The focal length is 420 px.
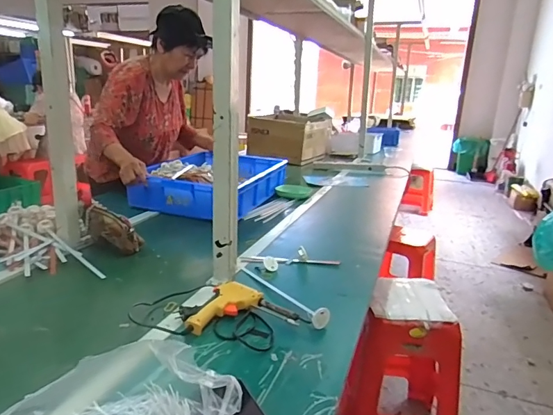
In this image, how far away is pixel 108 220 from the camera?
1.038 m

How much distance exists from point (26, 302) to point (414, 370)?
1447 mm

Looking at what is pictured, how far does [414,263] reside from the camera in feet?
6.980

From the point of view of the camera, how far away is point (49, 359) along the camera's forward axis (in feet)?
2.228

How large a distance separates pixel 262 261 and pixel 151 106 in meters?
1.003

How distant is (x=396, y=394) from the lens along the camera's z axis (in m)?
1.779

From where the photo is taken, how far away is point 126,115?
5.371ft

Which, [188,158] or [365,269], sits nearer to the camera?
[365,269]

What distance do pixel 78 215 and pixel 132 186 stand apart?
1.213ft

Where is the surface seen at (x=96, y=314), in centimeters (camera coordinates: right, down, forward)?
(-35.0, 20.8, 81.0)

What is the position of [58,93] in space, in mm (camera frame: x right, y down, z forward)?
(-524, -273, 994)

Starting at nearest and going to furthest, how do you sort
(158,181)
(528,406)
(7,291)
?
1. (7,291)
2. (158,181)
3. (528,406)

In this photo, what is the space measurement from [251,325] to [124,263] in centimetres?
44.3

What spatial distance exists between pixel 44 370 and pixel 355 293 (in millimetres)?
615

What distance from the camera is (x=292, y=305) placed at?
0.854 meters

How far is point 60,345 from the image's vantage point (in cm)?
71.4

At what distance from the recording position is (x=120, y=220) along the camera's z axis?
1.042 meters

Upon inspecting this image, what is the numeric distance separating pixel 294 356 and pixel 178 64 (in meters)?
1.383

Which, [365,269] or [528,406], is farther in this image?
[528,406]

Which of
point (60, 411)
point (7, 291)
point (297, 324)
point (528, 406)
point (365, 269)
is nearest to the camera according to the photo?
point (60, 411)

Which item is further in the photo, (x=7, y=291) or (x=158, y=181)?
(x=158, y=181)

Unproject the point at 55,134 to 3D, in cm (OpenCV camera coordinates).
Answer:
(-54.3, -17.9, 102.0)

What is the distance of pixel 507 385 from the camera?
1.883m
